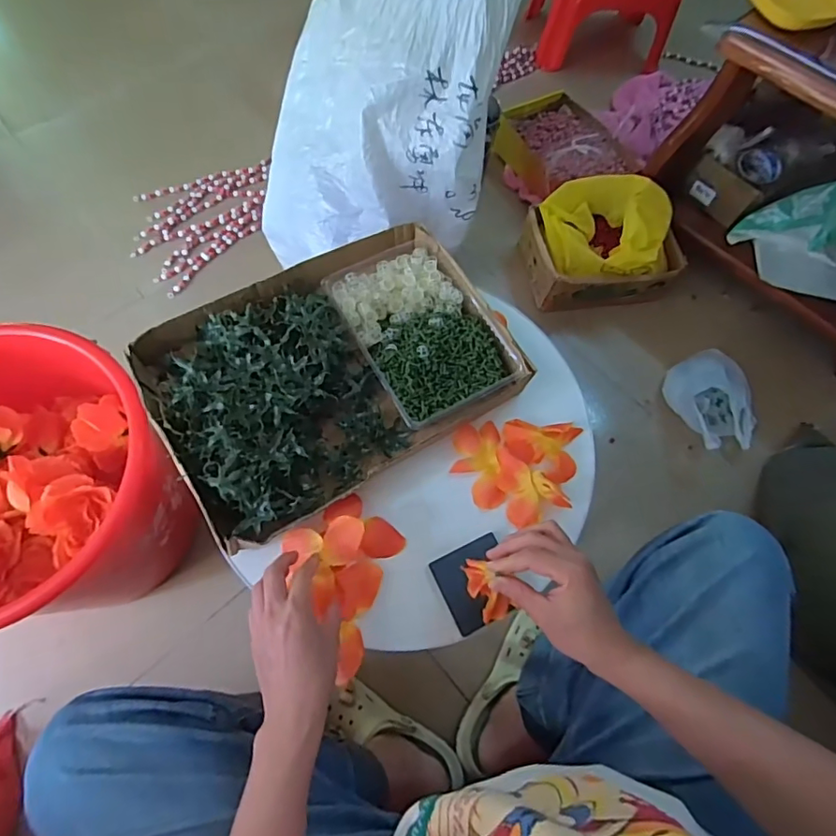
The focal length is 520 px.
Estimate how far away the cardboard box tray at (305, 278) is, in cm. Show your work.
Endpoints: (169, 454), (478, 291)
Actual size ≈ 42.1 cm
Size in pixels = √((478 − 169)² + (454 − 291)²) = 349 px
Distance from the camera = focal length × actual size / size in pixels = 520 × 42.1 / 349 = 62.7 cm
